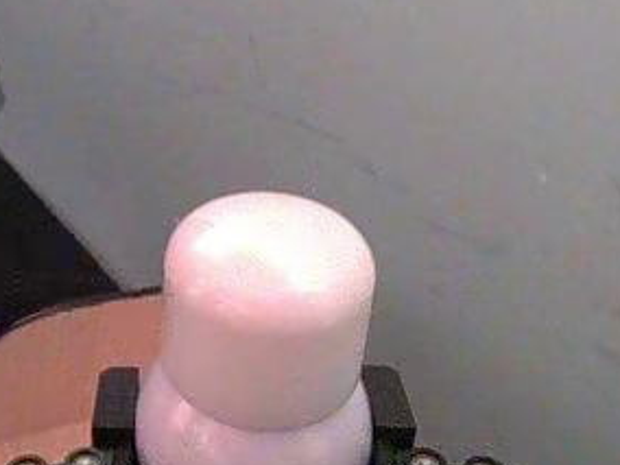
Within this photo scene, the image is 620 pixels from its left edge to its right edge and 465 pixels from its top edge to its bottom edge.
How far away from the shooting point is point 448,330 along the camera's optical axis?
389 mm

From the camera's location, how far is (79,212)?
2.178ft

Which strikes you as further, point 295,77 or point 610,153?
point 295,77

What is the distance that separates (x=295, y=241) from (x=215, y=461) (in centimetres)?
3.6

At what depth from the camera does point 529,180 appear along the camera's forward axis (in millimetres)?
343

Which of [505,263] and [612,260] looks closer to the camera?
[612,260]

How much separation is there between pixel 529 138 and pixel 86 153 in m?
0.397

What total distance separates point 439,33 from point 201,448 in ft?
0.870

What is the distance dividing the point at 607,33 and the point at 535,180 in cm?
6.2

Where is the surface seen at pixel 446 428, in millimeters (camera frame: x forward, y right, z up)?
(398, 58, -85)

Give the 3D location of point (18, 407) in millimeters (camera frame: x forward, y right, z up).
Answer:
(329, -112, -67)

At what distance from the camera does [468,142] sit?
0.362m

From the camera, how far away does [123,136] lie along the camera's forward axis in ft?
1.941

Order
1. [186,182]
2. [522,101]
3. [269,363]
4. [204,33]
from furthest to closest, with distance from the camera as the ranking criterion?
[186,182]
[204,33]
[522,101]
[269,363]

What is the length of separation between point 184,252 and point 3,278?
500 mm

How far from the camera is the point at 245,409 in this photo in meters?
0.131

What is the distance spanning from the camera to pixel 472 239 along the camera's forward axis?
0.369 metres

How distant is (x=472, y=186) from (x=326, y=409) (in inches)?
9.49

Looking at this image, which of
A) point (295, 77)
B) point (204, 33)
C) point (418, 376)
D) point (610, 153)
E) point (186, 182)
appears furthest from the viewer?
point (186, 182)

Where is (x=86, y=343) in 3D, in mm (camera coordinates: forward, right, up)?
(336, -88, -43)

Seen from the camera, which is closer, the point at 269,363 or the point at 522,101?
the point at 269,363

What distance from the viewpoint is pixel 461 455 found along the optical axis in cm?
39.4

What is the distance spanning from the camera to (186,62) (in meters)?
0.515
